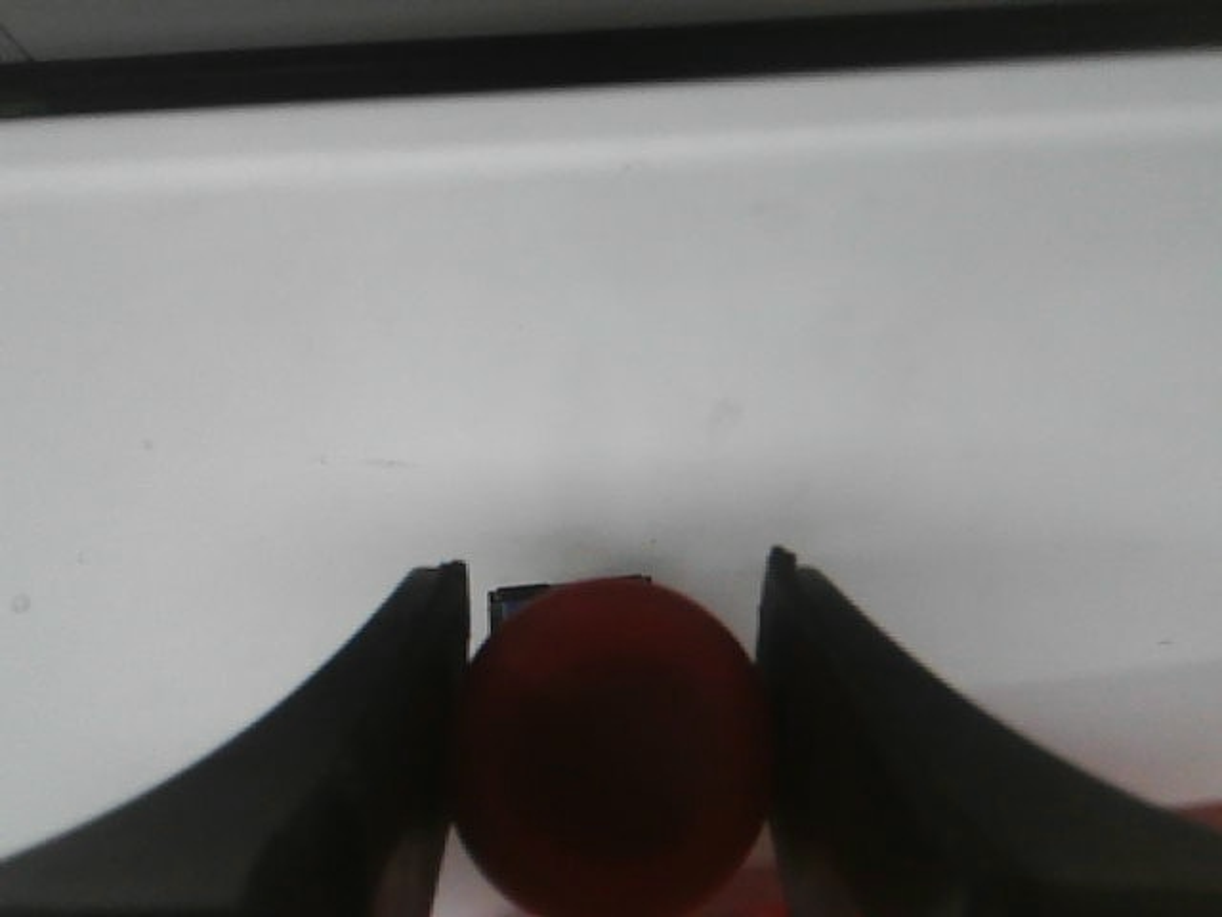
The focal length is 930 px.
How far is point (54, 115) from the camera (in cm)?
23.8
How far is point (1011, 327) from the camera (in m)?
0.23
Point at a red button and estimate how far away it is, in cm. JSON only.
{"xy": [613, 726], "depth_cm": 10.1}
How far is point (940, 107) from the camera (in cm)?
24.8
